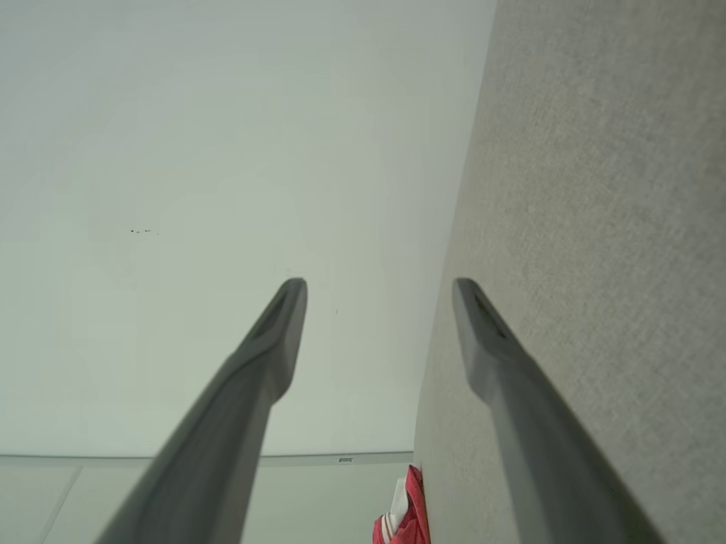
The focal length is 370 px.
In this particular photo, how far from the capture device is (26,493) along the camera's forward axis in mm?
896

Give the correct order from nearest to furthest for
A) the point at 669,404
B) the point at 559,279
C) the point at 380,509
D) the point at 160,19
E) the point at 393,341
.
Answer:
1. the point at 669,404
2. the point at 559,279
3. the point at 160,19
4. the point at 393,341
5. the point at 380,509

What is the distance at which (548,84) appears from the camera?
208mm

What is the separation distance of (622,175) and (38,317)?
101.8 cm

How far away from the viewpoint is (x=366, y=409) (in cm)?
98.9

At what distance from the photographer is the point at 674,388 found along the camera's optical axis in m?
0.13

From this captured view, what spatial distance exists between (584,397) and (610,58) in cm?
16.4

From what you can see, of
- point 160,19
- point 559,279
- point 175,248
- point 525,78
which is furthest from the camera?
point 175,248

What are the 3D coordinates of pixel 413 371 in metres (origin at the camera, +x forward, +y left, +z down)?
(0.894, -0.123, 0.242)

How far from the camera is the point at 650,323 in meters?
0.14

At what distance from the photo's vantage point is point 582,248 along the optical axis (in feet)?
0.59

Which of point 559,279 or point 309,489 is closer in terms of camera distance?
point 559,279

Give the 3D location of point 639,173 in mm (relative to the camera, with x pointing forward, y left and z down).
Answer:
(144, -114, -41)

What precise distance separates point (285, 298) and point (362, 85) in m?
0.50

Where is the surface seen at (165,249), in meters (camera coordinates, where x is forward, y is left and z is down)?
(0.679, 0.361, -0.041)

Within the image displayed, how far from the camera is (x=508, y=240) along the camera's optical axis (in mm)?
262

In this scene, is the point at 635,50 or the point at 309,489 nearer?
the point at 635,50

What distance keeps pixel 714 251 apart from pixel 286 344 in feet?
0.46

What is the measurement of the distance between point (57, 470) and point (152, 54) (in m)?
1.06

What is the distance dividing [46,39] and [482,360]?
0.69m

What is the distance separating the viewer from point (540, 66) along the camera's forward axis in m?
0.22

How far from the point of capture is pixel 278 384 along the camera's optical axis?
8.7 cm

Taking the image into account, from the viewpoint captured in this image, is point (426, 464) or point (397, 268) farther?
point (397, 268)
